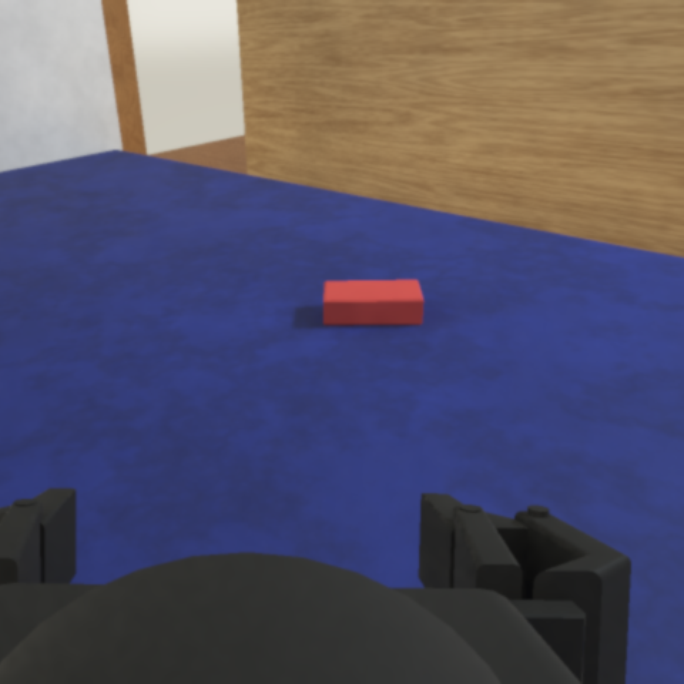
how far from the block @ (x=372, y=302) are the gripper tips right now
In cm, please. 26.3
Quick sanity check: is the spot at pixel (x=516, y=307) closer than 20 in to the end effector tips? yes
